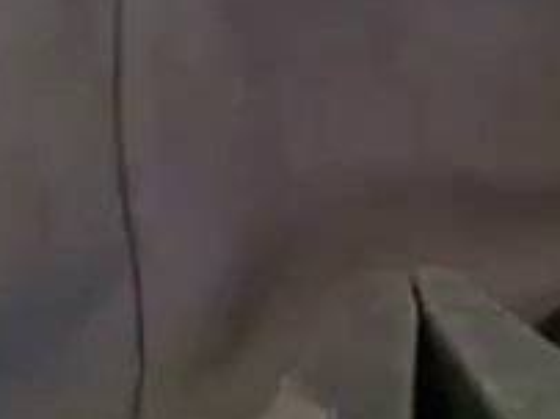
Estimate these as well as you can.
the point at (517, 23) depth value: 17.1 cm.
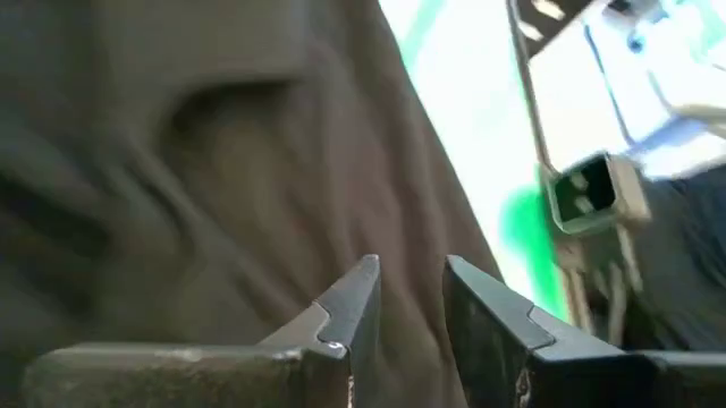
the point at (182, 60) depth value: 17.8 cm.
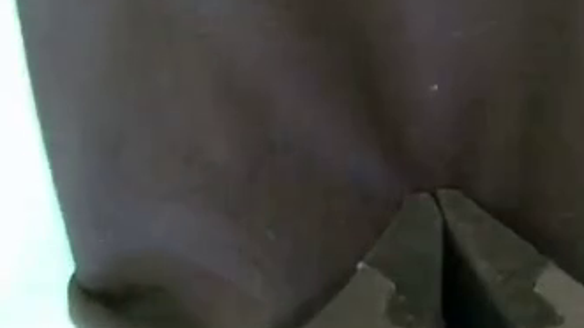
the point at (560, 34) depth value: 9.8 cm.
